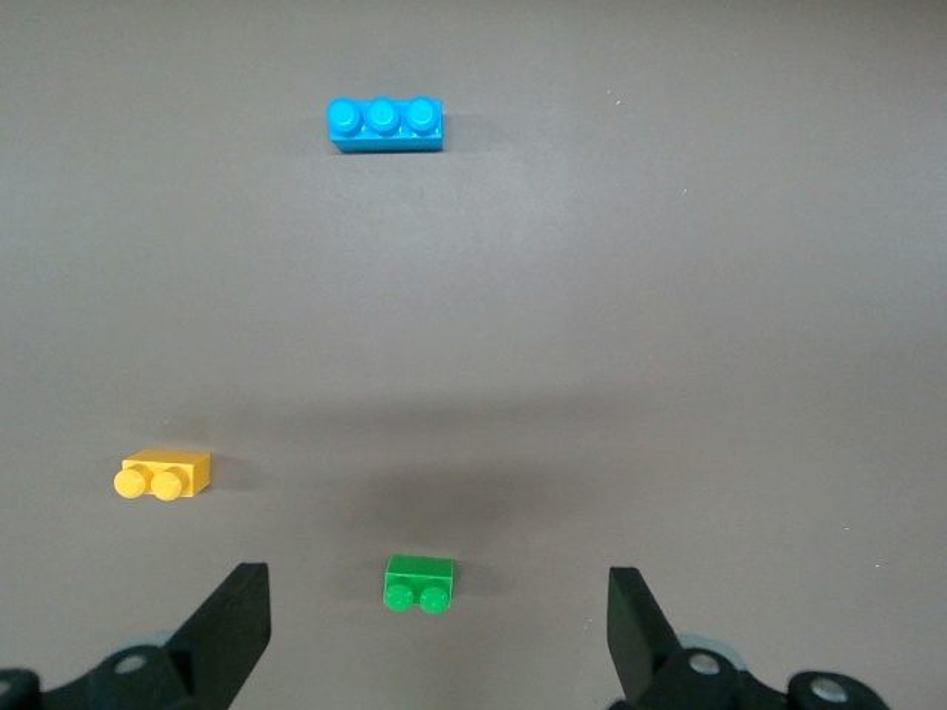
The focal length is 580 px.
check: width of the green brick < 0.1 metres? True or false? true
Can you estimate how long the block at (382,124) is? 0.091 metres
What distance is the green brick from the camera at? 0.530 metres
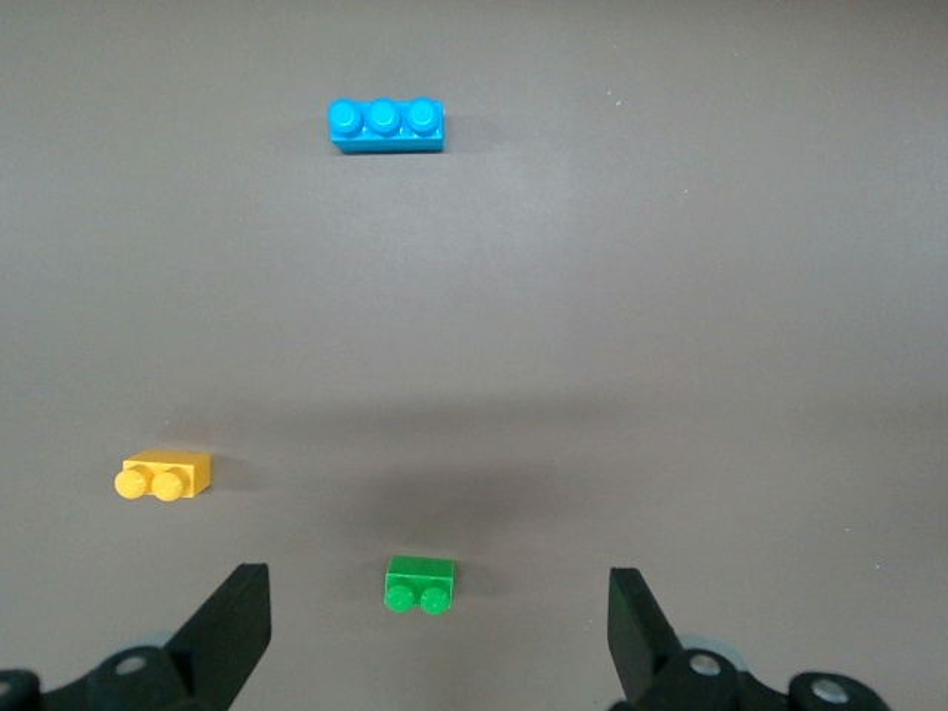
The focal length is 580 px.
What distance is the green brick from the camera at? 0.530 metres
